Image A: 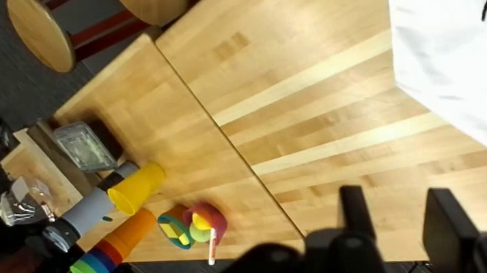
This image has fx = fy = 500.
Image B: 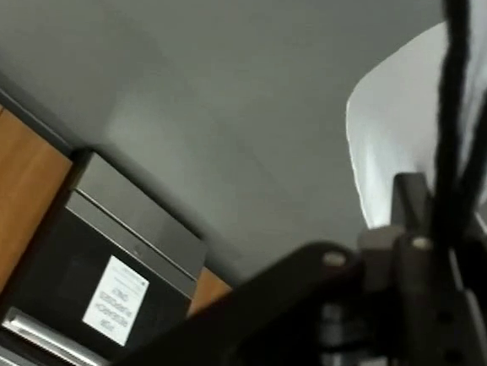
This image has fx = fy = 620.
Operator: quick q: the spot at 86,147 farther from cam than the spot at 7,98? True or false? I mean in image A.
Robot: false
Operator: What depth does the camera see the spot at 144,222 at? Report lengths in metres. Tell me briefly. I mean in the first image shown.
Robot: Approximately 1.52 m.
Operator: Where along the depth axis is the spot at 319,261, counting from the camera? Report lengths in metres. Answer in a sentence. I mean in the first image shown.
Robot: That's 0.12 m.
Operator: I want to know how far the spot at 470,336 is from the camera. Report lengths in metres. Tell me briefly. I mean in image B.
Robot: Around 0.09 m.
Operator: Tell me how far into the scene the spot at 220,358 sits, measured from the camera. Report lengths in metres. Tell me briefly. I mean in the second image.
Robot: Depth: 0.09 m.
